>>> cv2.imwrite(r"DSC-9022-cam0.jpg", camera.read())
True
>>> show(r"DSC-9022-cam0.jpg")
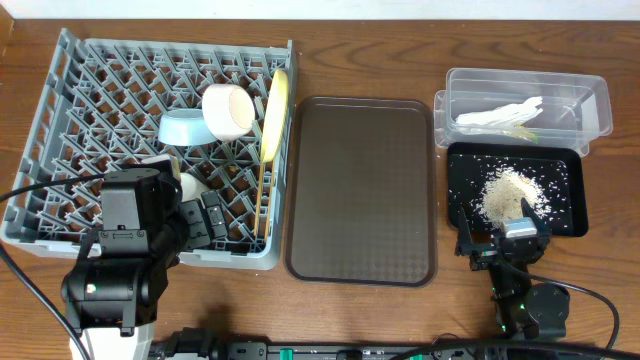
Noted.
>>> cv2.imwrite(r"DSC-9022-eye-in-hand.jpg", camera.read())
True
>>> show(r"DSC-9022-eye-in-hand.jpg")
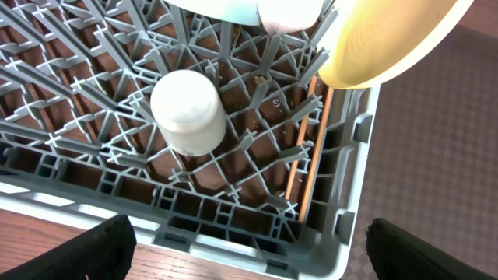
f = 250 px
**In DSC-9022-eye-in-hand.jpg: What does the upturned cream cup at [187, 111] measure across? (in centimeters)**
5.6cm

